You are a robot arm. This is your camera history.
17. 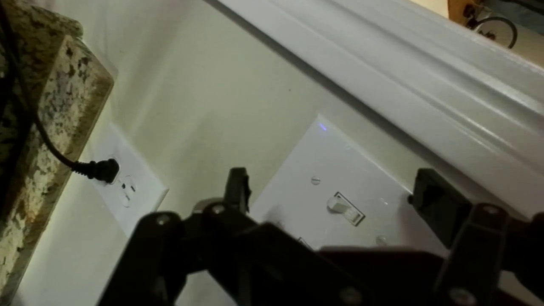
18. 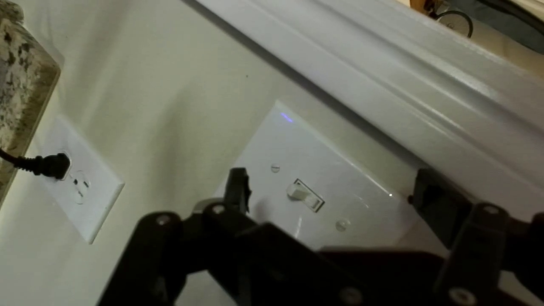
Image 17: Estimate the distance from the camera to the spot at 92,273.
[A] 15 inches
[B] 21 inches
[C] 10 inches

[A] 15 inches

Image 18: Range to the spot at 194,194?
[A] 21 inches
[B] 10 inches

[B] 10 inches

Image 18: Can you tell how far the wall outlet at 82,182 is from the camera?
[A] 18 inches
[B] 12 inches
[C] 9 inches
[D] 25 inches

[B] 12 inches

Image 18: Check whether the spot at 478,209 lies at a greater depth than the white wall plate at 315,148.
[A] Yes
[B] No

[B] No

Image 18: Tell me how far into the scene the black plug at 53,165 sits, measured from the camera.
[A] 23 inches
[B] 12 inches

[B] 12 inches

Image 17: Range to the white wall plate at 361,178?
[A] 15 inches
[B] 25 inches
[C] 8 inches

[C] 8 inches

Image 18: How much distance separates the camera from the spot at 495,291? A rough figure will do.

3 inches

